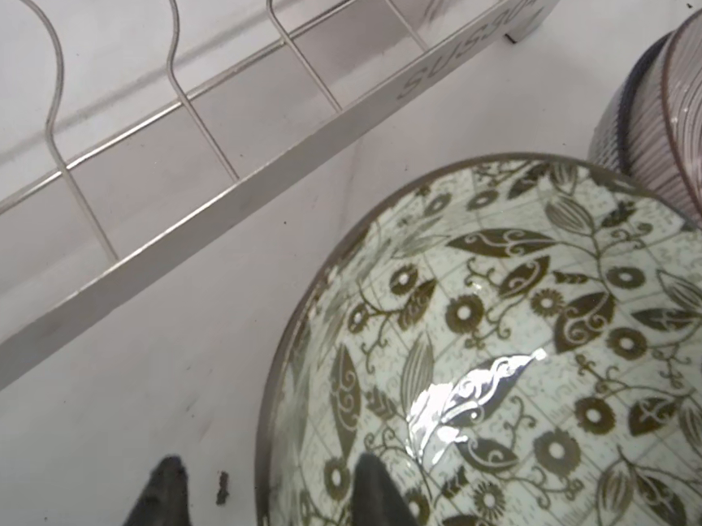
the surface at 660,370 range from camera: 15 cm
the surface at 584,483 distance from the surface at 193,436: 11 cm
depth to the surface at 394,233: 12 cm
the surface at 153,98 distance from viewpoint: 19 cm
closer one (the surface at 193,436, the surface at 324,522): The surface at 324,522
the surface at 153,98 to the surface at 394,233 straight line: 12 cm
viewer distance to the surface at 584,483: 16 cm
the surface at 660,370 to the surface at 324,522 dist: 9 cm
